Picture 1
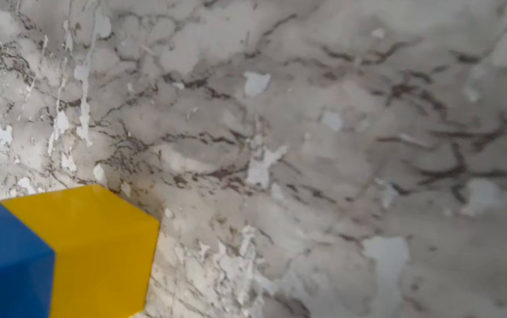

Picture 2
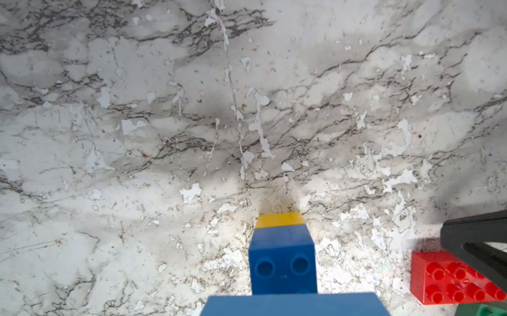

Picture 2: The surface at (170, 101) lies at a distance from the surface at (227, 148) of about 2.0 inches.
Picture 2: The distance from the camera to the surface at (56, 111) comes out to 8.2 inches.
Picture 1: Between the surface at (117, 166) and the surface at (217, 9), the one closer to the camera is the surface at (217, 9).
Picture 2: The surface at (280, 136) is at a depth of 7.7 inches.
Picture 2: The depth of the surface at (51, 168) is 8.3 inches.
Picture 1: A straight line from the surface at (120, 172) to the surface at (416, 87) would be 3.4 inches long.
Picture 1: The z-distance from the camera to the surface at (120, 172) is 5.2 inches.
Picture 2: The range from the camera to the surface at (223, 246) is 7.9 inches.
